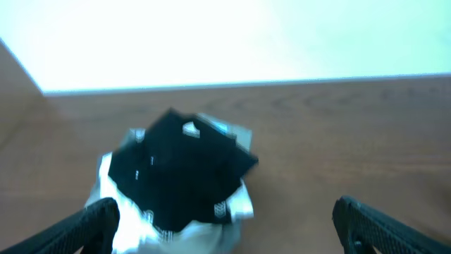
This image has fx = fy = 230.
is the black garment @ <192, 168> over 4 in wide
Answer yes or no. Yes
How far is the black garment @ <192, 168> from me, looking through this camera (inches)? About 14 in
